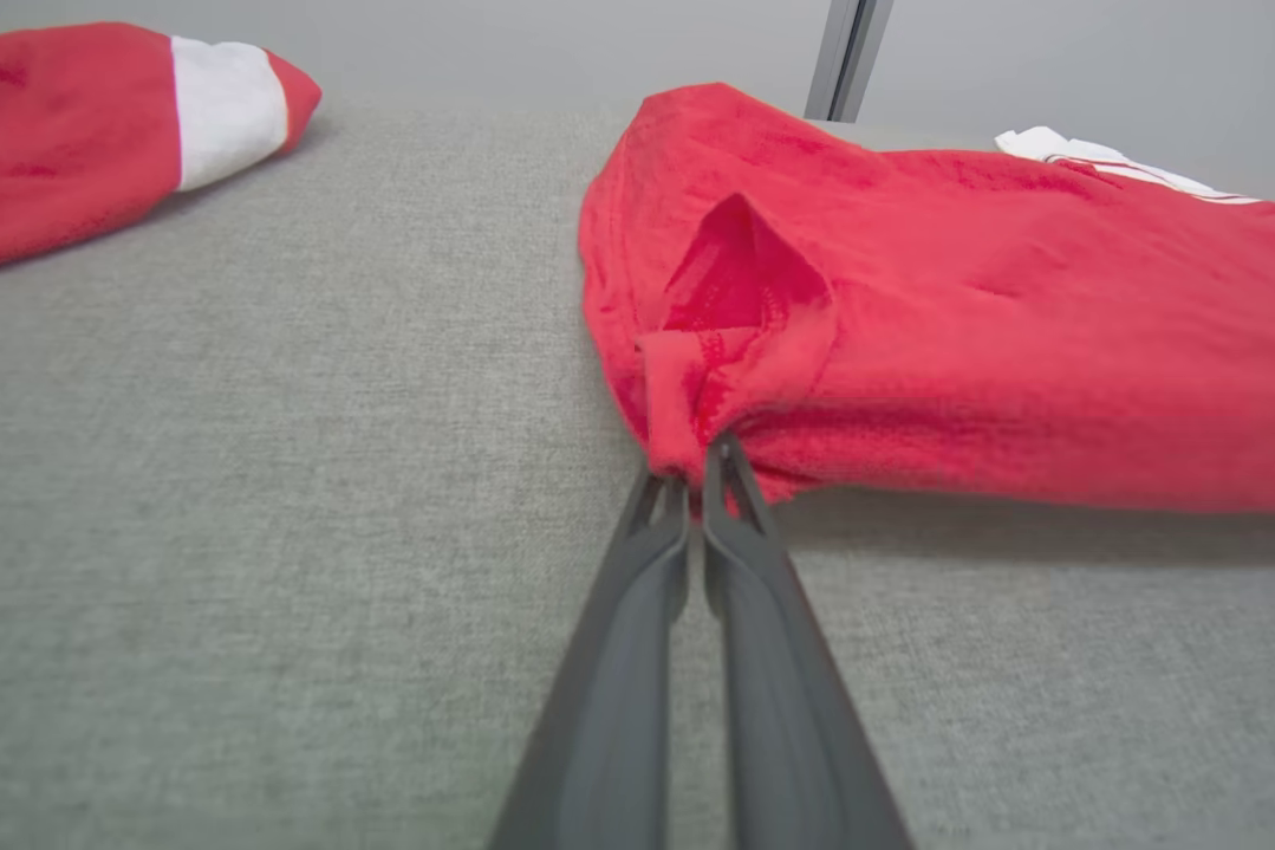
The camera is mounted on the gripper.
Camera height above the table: 0.13 m
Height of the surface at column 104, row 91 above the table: 0.02 m
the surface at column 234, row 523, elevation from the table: 0.00 m
